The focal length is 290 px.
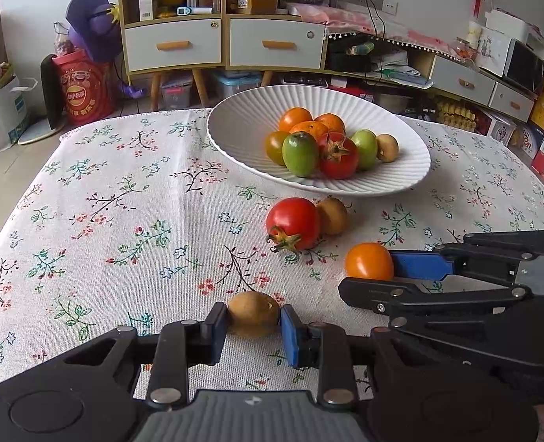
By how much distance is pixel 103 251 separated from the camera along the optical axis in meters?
0.19

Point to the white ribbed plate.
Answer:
(238, 126)

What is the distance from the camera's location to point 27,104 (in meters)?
1.01

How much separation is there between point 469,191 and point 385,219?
0.525 feet

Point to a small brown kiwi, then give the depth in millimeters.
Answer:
(253, 313), 140 millimeters

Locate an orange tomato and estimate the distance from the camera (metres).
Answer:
(368, 260), 0.172 metres

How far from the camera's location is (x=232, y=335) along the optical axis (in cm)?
15.5

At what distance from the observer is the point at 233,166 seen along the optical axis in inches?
10.76

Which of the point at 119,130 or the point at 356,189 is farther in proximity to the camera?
the point at 119,130

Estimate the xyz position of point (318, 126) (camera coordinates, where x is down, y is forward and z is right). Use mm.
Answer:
(-85, 252, 42)

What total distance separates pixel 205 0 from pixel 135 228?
44.71 inches

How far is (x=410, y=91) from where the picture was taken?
1.19 m

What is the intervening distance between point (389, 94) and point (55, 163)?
1327 mm

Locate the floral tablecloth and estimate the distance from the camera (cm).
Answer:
(105, 218), 21.2 cm

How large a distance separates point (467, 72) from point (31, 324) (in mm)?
1690

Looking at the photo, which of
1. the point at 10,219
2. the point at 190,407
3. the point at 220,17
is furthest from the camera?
the point at 220,17

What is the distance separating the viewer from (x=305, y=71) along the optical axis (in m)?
1.08

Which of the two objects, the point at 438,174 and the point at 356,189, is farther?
the point at 438,174

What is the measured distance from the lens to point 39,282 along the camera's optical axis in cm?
16.2

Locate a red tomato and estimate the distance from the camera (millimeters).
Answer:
(292, 223), 188 millimeters

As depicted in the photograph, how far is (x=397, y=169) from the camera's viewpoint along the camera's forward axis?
240mm

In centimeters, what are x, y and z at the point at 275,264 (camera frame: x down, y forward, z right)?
(2.9, 19.5, 0.2)
